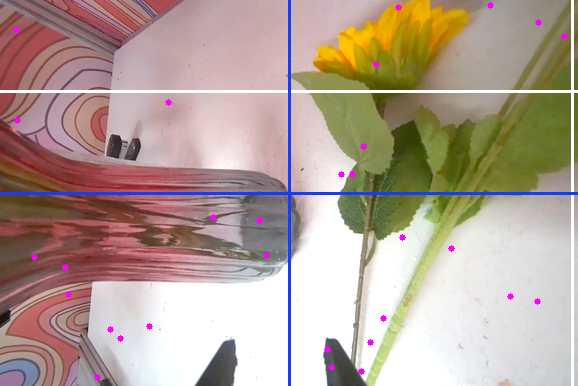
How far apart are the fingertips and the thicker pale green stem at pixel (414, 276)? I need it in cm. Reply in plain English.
Around 12.9 cm to the thicker pale green stem at pixel (414, 276).
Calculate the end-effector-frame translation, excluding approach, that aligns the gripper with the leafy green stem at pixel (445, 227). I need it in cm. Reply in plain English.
Roughly 11.0 cm right and 0.8 cm up.
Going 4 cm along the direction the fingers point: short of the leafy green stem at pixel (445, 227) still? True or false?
True
